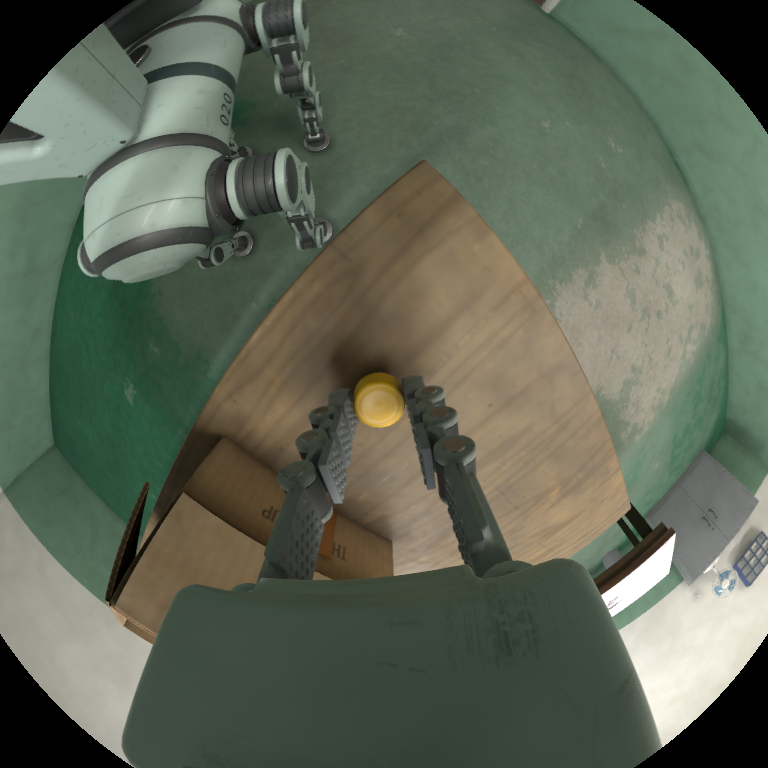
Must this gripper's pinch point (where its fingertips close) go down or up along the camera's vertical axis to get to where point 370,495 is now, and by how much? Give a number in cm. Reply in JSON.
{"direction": "down", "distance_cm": 7.9}

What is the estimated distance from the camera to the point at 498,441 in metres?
0.204

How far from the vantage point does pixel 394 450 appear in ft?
0.670

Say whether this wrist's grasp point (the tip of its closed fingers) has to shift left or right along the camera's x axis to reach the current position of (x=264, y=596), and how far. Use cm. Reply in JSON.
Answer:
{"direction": "left", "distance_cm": 2.0}

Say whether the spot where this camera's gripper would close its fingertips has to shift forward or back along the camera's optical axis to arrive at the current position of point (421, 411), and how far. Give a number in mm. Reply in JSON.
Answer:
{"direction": "back", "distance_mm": 29}

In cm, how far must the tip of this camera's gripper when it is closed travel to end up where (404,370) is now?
4.3

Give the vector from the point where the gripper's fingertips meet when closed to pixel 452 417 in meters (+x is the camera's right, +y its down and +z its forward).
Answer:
(0.030, -0.003, -0.041)

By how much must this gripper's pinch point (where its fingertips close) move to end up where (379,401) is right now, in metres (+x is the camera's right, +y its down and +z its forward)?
(0.000, -0.007, 0.009)

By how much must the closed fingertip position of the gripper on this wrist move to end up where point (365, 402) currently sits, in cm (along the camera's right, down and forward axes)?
(-0.8, -0.6, 0.9)

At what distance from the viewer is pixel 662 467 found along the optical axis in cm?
131.0

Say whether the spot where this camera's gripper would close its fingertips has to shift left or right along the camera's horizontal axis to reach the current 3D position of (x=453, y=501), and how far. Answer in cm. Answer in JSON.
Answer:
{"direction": "right", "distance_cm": 2.3}

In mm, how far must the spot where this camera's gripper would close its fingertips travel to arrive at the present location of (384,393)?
13

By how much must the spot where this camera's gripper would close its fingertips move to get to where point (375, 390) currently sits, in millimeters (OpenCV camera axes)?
(-2, -13, 6)

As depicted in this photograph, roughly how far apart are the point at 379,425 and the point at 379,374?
0.099 ft

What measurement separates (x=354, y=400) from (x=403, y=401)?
28 millimetres

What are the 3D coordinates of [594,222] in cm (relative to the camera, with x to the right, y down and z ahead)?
(85.0, -65.2, 74.8)

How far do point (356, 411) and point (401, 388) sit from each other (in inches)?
1.17

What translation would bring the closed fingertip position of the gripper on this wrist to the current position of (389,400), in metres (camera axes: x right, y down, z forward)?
(0.006, -0.007, 0.008)

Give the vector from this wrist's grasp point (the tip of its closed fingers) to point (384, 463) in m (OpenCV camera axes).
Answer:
(0.003, 0.045, 0.060)

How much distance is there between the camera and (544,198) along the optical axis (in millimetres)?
732
